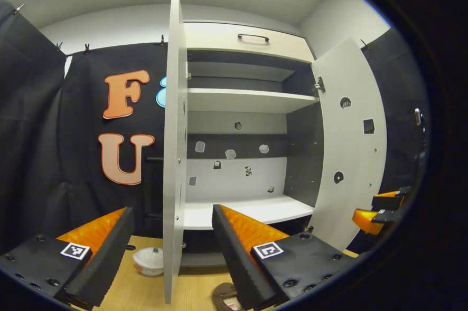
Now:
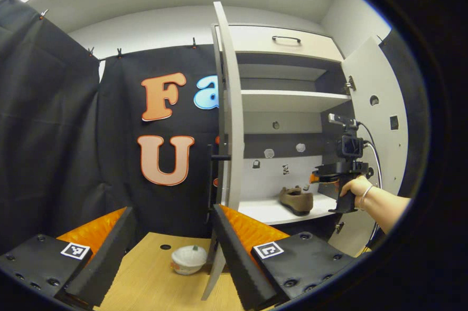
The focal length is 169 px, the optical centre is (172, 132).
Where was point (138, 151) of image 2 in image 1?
[98, 149]
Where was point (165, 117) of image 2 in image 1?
[126, 115]
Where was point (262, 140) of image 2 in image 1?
[223, 140]
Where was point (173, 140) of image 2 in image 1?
[133, 139]
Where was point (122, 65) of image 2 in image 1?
[87, 61]
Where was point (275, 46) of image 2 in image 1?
[241, 44]
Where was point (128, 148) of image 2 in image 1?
[89, 146]
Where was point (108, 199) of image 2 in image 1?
[70, 198]
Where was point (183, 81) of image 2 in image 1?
[146, 79]
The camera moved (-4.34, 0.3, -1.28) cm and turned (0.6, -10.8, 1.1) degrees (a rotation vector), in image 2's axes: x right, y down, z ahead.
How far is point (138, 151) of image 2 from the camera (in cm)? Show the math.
Match in image 1: (98, 149)
Lens distortion: too large to triangulate
Depth by eye ≈ 93.4 cm
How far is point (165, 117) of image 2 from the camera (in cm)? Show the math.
Match in image 1: (126, 115)
Lens distortion: small
Corrected for the turn = (126, 115) rotated by (-0.6, 10.8, -1.1) degrees = (159, 118)
Shift in x = 159 − 165 = -6 px, too small to triangulate
Depth by eye ≈ 92.1 cm
